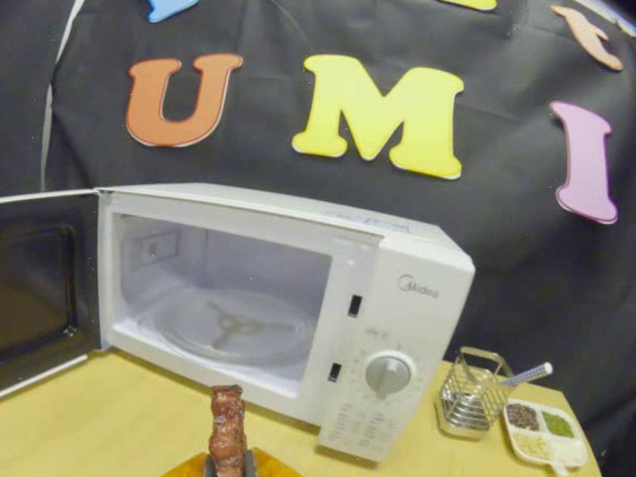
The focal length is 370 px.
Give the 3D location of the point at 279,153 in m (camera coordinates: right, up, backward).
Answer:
(-0.071, 0.203, -0.735)

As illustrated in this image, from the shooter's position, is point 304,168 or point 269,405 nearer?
point 269,405

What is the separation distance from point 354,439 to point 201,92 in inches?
31.06

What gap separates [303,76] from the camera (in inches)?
27.85

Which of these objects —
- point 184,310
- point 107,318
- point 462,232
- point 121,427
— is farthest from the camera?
point 462,232

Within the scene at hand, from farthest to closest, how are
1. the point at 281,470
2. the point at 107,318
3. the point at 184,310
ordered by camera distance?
the point at 184,310, the point at 107,318, the point at 281,470

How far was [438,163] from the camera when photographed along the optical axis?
68.7 centimetres

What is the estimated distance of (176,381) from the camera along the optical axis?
40.4 centimetres

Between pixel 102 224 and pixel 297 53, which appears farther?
pixel 297 53

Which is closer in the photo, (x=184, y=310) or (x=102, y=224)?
(x=102, y=224)

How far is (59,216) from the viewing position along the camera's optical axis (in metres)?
0.351

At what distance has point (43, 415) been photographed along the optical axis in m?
0.265

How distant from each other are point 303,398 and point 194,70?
2.556ft

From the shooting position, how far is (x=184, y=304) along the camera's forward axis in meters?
0.546

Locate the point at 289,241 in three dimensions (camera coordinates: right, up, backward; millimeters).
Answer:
(-26, -3, -334)

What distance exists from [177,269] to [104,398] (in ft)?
0.965

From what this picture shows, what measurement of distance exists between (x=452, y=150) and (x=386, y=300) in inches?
20.09

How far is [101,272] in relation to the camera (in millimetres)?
412

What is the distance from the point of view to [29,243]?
0.320m

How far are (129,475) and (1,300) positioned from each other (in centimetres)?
27.3

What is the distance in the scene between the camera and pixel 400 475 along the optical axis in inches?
12.20

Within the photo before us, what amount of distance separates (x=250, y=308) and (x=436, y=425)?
1.195ft

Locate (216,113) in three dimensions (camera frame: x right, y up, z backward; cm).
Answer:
(-20.0, 32.1, -73.3)
